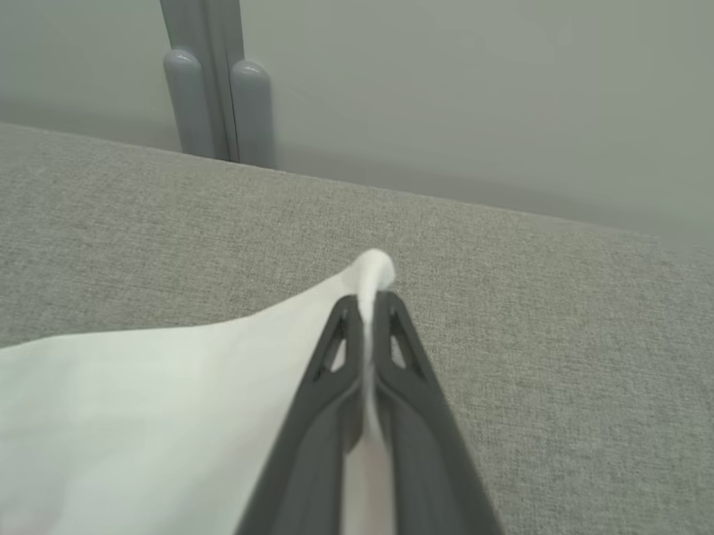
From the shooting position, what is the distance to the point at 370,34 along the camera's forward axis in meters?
0.424

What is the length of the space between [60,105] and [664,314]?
618 millimetres

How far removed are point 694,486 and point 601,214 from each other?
0.436 meters

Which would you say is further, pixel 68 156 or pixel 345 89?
pixel 345 89

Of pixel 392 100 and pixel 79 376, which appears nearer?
pixel 79 376

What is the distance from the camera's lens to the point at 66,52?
0.484m

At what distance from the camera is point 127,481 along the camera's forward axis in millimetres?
135

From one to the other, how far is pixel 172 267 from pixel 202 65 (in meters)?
0.363

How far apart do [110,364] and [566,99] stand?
441 mm

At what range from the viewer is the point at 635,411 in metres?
0.183

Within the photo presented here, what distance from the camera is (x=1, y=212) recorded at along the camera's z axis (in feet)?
0.642

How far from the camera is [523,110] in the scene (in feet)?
1.521

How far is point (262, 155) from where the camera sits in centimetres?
55.8

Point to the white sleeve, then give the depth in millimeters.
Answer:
(135, 428), 143 millimeters

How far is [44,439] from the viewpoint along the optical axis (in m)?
0.140

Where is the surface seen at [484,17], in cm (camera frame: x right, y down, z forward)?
(10.5, -20.7, 39.6)

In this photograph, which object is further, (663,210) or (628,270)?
(663,210)

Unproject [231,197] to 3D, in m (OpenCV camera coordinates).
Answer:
(-0.058, -0.033, 0.223)
